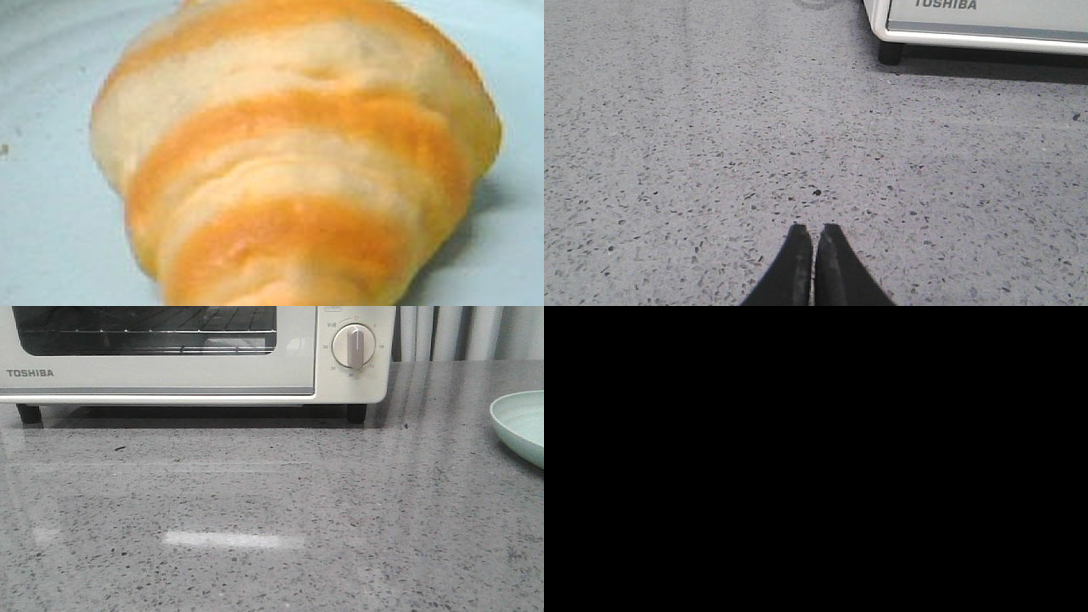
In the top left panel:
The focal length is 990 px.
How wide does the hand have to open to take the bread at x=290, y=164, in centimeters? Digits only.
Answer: 7.5
